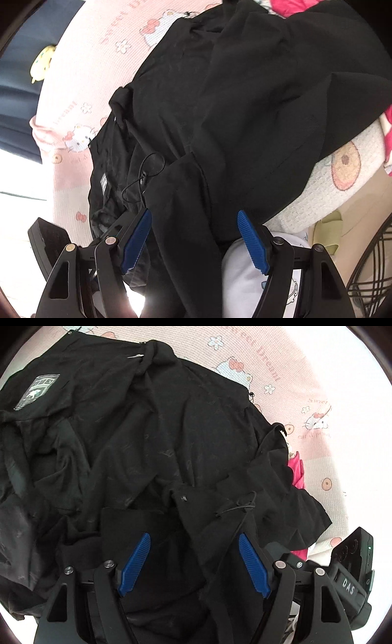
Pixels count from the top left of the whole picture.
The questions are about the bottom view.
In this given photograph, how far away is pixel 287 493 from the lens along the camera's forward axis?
1.098 ft

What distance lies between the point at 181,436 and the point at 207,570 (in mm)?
221

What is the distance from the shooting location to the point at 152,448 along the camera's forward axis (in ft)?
0.68

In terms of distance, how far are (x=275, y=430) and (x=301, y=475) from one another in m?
0.18

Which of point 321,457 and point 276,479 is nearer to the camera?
point 276,479

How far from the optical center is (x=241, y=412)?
1.256ft

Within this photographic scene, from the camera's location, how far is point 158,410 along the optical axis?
0.21 m

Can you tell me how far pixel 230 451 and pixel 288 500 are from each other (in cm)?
19.6

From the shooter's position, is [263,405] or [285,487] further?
[263,405]

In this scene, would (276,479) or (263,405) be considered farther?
(263,405)

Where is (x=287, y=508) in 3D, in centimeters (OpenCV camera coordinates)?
(22.7, 4.5, 32.2)

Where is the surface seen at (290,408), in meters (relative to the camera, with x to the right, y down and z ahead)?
(0.451, -0.390, 0.523)

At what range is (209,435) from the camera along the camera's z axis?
0.986 feet

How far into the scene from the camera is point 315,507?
355 millimetres

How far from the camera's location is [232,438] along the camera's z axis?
34.3cm

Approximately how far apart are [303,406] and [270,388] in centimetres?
23.9

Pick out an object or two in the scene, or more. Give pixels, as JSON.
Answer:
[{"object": "crumpled black jacket", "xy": [152, 428]}]

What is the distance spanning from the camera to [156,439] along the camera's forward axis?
0.686 feet
